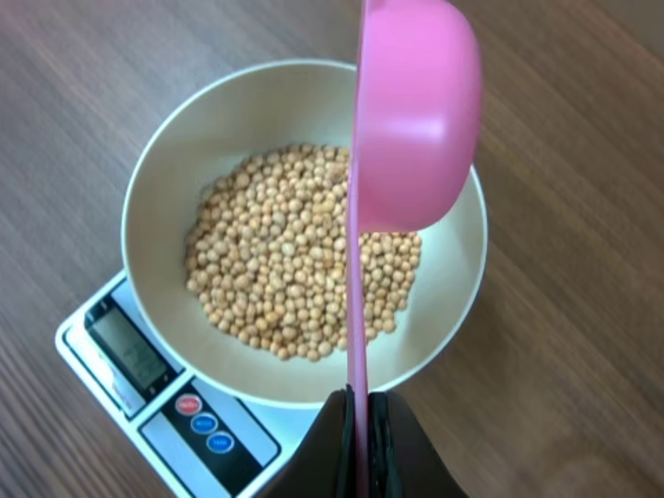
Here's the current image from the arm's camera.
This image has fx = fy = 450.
Operator: How far from the camera would you say the point at x=509, y=404 is? Roughly is fine.
Robot: 28 centimetres
Operator: whats closer to the camera the point at x=237, y=154 or the point at x=598, y=62
Robot: the point at x=237, y=154
Operator: Is the point at x=609, y=305 or the point at x=451, y=224 the nearer one?
Robot: the point at x=451, y=224
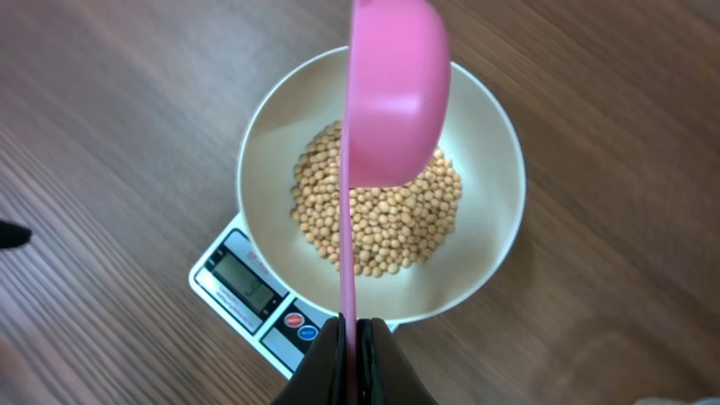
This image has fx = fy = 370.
Operator: How far from the camera would you say the point at x=471, y=123 is? Roughly is fine.
Robot: 24 centimetres
Operator: whats closer to the camera the point at x=338, y=132 or the point at x=594, y=56
Robot: the point at x=338, y=132
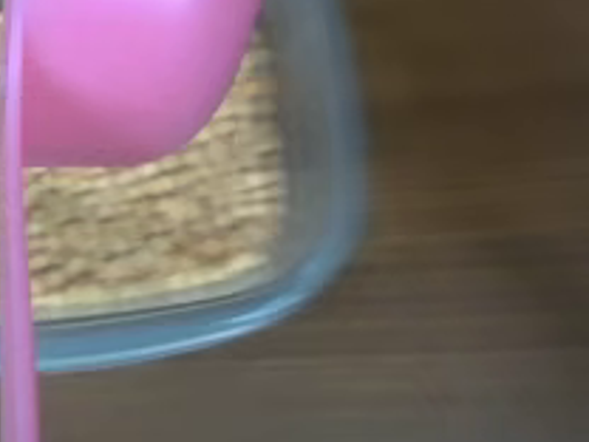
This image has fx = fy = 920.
Operator: How far from the camera would you say the point at x=547, y=137 is? Roughly is fine.
Robot: 35 centimetres
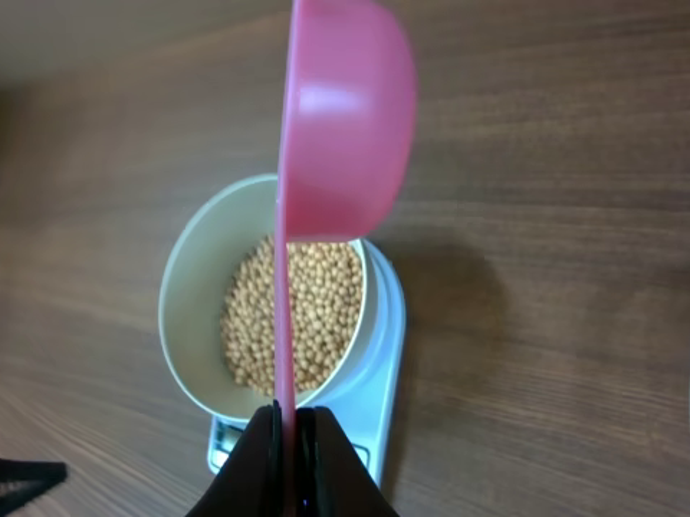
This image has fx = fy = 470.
Operator: How far from the camera would you say the point at x=615, y=193 is? Roughly is fine.
Robot: 33 centimetres
